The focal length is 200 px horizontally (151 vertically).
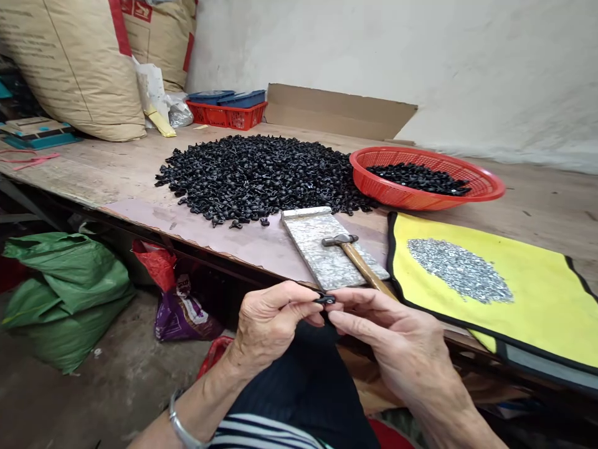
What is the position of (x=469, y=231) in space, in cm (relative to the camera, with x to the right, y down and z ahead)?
(34.2, 2.0, 51.7)

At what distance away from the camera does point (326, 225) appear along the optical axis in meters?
0.42

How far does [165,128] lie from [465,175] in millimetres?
980

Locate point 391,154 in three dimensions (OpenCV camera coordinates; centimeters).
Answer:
(24.8, -26.2, 63.7)

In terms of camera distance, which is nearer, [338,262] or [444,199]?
[338,262]

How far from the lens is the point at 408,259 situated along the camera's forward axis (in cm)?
40.0

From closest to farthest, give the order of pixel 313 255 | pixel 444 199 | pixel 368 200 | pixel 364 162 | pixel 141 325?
pixel 313 255 < pixel 444 199 < pixel 368 200 < pixel 364 162 < pixel 141 325

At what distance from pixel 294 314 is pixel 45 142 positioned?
99.1 cm

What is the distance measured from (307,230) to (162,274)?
15.99 inches

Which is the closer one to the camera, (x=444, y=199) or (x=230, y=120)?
(x=444, y=199)

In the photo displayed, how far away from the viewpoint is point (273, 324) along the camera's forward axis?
0.603ft

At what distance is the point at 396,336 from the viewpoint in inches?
7.31

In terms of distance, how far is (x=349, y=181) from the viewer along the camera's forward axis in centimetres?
57.2

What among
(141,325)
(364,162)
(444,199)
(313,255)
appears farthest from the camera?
(141,325)

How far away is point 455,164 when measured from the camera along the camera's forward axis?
0.62 metres

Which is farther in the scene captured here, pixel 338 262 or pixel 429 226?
pixel 429 226

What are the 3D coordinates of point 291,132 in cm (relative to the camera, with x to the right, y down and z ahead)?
(-3.7, -53.6, 88.6)

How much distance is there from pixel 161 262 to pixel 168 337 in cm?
48.9

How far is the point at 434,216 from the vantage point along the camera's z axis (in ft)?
1.84

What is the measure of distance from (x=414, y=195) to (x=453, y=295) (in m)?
0.23

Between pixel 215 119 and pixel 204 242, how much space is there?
2.782ft

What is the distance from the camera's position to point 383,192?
0.48m

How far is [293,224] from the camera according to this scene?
0.40m
